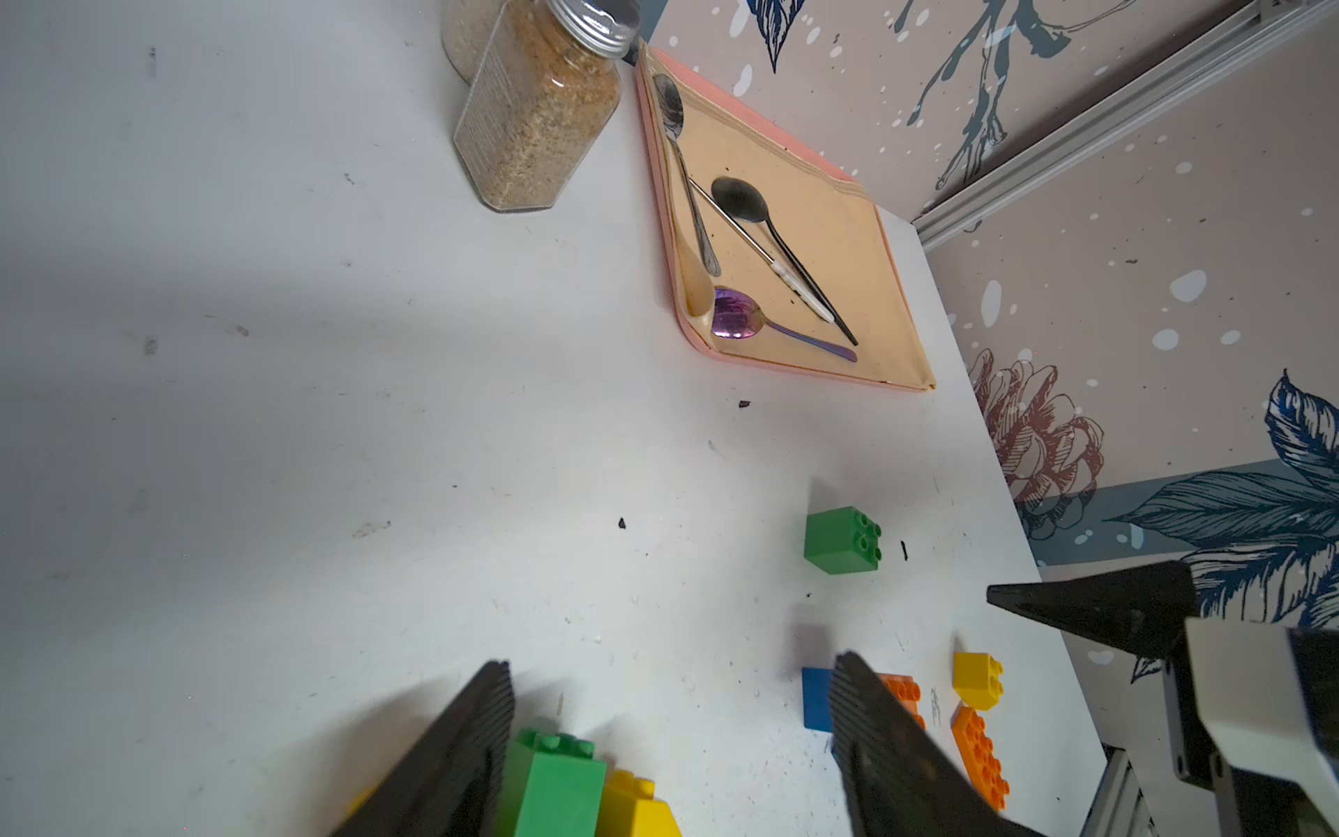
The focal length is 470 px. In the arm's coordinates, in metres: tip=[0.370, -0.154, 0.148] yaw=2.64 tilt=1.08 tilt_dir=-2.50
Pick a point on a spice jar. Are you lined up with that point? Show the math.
Spice jar: at (541, 102)
Going straight down, the gripper lands at: (464, 666)
Error right in the picture ≈ -0.030 m, ignoring height (the point only appears right of the landing spot because of the viewpoint)
Error up in the picture ≈ 0.212 m
Picture right, in the arm's axes = (cos(yaw), sin(yaw)) = (cos(2.64), sin(2.64)) = (-0.877, 0.481)
Picture up, in the arm's axes = (-sin(yaw), cos(yaw)) = (-0.481, -0.877)
Move = error right × picture right + error up × picture up = -0.030 × (-0.877, 0.481) + 0.212 × (-0.481, -0.877) = (-0.076, -0.200) m
New position = tip + move = (0.370, -0.154) + (-0.076, -0.200) = (0.294, -0.354) m
Distance to move = √((-0.076)² + (-0.200)²) = 0.214 m
Lined up (within 0.02 m)? 0.214 ≥ 0.02, so no
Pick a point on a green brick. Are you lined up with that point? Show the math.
Green brick: at (844, 533)
Going straight down, the gripper lands at: (464, 666)
Error right in the picture ≈ 0.229 m
Error up in the picture ≈ 0.075 m
Picture right, in the arm's axes = (cos(yaw), sin(yaw)) = (cos(2.64), sin(2.64)) = (-0.877, 0.481)
Picture up, in the arm's axes = (-sin(yaw), cos(yaw)) = (-0.481, -0.877)
Move = error right × picture right + error up × picture up = 0.229 × (-0.877, 0.481) + 0.075 × (-0.481, -0.877) = (-0.237, 0.044) m
New position = tip + move = (0.370, -0.154) + (-0.237, 0.044) = (0.133, -0.110) m
Distance to move = √((-0.237)² + 0.044²) = 0.241 m
Lined up (within 0.02 m)? 0.241 ≥ 0.02, so no
